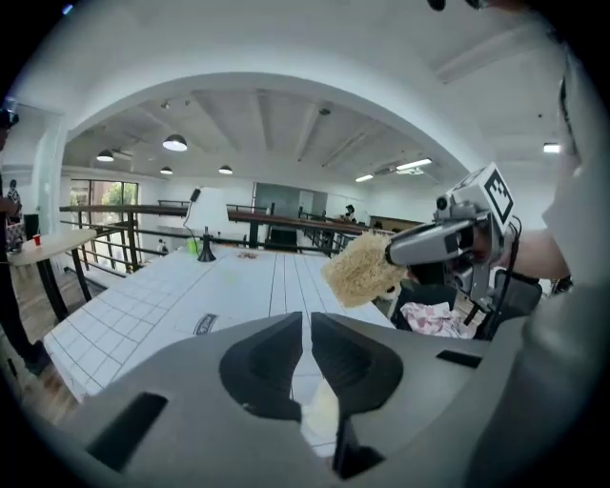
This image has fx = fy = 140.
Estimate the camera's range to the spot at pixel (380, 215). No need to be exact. 557 centimeters.
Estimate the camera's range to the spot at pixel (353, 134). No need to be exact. 332 centimeters.
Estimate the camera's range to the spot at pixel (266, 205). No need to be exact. 573 centimeters.
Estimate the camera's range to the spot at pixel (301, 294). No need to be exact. 55 centimeters.
